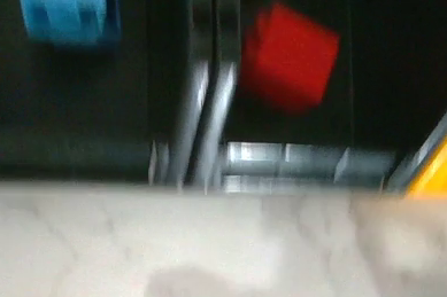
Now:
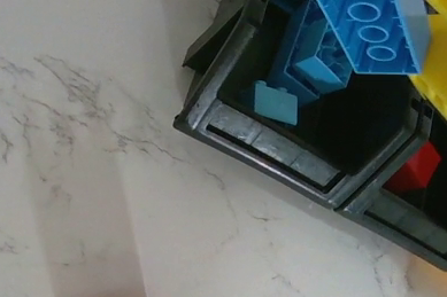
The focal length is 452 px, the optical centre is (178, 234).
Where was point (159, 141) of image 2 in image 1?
out of view
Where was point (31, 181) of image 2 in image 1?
out of view
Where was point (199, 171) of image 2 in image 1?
out of view
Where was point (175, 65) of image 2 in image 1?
out of view
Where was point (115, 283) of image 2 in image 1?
out of view
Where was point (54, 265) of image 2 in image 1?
out of view
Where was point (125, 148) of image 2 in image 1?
out of view
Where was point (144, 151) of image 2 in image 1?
out of view
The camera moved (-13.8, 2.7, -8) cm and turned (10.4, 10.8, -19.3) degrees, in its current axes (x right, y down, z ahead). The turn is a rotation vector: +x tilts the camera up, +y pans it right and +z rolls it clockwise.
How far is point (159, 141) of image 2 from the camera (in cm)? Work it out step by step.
Same point in image 1: out of view, so can't triangulate
Depth ≈ 27.1 cm
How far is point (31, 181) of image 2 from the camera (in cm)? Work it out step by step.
Same point in image 1: out of view, so can't triangulate
Depth ≈ 23.6 cm
